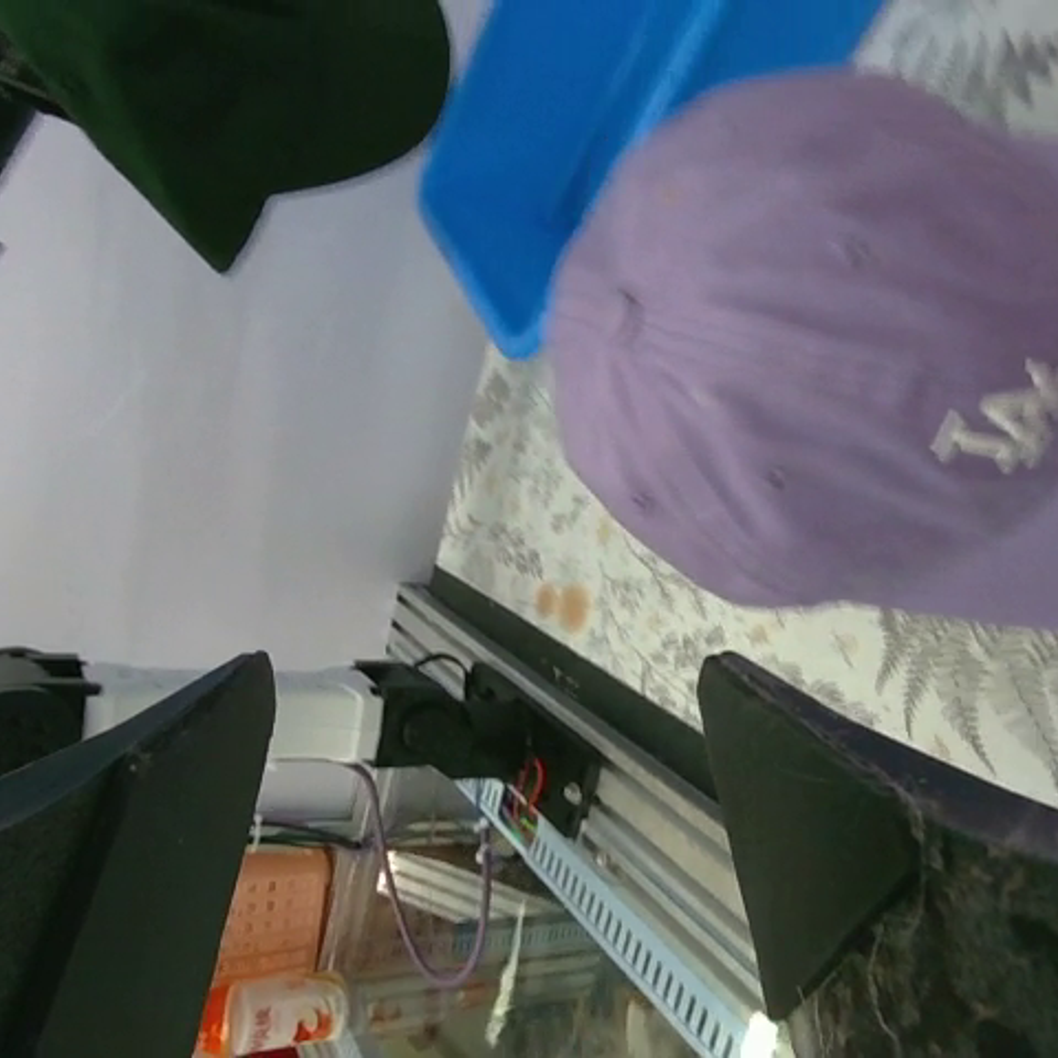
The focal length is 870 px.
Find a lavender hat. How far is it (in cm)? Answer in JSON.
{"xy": [869, 336], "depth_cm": 23.7}
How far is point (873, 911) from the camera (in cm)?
7.9
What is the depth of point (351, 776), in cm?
101.9
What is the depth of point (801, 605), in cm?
30.6
